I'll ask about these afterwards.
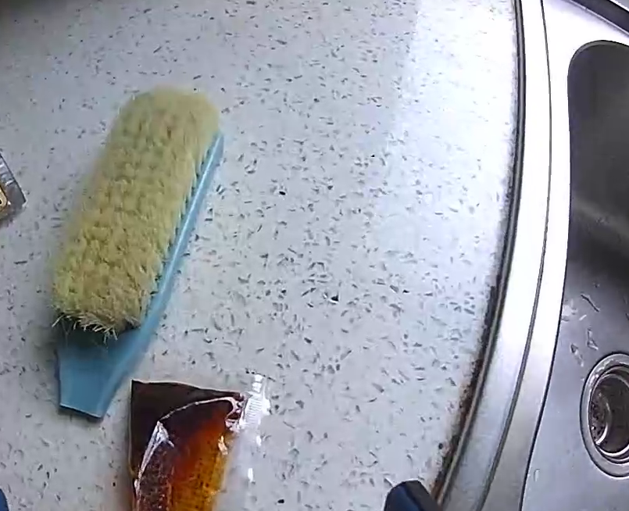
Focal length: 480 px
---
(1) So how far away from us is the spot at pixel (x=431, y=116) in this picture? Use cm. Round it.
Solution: Measured from the camera, the spot at pixel (x=431, y=116) is 19 centimeters away.
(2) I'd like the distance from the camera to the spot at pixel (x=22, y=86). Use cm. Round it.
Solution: The camera is separated from the spot at pixel (x=22, y=86) by 19 centimeters.
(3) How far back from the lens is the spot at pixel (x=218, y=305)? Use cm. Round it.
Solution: From where the picture was taken, the spot at pixel (x=218, y=305) is about 15 centimeters away.
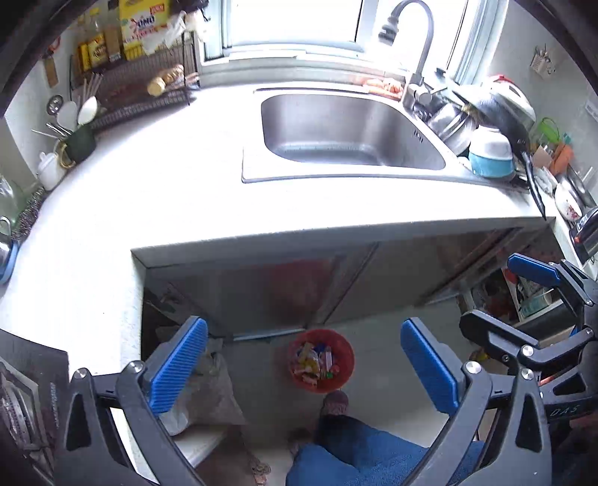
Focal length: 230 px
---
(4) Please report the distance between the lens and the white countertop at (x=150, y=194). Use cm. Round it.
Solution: The white countertop at (x=150, y=194) sits 27 centimeters from the camera.
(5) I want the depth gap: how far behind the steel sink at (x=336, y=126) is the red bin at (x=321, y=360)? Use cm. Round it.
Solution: The red bin at (x=321, y=360) sits deeper in the scene than the steel sink at (x=336, y=126), by 20 centimeters.
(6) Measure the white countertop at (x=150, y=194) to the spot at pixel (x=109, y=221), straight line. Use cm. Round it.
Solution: The 3D distance between the white countertop at (x=150, y=194) and the spot at pixel (x=109, y=221) comes to 8 centimeters.
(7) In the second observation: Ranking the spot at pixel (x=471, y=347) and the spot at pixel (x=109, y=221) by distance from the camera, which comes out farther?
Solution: Ranking the spot at pixel (x=471, y=347) and the spot at pixel (x=109, y=221) by depth, the farther comes out as the spot at pixel (x=471, y=347).
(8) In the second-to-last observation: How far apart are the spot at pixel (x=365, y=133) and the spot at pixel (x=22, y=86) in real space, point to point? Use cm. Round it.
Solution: The estimated distance from the spot at pixel (x=22, y=86) to the spot at pixel (x=365, y=133) is 16 centimeters.
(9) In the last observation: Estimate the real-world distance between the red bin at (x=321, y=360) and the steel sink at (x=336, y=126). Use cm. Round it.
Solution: Going straight from the red bin at (x=321, y=360) to the steel sink at (x=336, y=126) covers 81 centimeters.
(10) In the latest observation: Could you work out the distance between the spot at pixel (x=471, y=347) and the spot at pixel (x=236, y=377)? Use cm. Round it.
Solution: The Euclidean distance from the spot at pixel (x=471, y=347) to the spot at pixel (x=236, y=377) measures 120 centimeters.
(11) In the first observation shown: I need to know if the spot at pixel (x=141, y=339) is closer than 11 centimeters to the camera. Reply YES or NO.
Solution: NO.
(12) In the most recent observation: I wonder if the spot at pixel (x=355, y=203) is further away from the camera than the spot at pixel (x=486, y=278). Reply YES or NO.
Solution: NO.
